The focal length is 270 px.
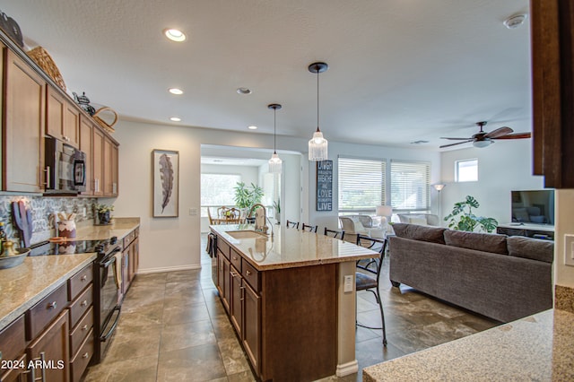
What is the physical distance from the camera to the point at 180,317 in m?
2.99

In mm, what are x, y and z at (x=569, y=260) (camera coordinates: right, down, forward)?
(1083, 266, 1038)

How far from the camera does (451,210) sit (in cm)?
732

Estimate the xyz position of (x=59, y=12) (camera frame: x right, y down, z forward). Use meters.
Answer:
(-1.55, -1.22, 1.84)

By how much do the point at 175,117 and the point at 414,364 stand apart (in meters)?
4.46

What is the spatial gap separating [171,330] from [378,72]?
334 centimetres

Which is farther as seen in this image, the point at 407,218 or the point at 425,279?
the point at 407,218

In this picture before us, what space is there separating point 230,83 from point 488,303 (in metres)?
3.63

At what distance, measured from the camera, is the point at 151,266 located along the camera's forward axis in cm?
466

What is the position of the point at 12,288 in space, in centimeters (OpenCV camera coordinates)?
(-135, 48, 133)

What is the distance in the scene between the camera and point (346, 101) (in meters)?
3.63

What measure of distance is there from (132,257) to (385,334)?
3473 mm

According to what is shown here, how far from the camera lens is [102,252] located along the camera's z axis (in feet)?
7.23

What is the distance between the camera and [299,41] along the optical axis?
2.22 m

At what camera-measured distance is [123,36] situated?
2.12m

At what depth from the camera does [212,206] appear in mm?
9445

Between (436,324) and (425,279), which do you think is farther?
(425,279)

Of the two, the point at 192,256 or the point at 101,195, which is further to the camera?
the point at 192,256

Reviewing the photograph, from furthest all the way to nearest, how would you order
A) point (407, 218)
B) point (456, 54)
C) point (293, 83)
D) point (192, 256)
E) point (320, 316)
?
1. point (407, 218)
2. point (192, 256)
3. point (293, 83)
4. point (456, 54)
5. point (320, 316)

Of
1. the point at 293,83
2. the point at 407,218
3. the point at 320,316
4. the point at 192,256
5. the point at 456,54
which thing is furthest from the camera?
the point at 407,218

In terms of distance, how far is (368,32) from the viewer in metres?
2.09

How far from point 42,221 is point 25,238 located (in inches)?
19.5

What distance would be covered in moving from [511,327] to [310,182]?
202 inches
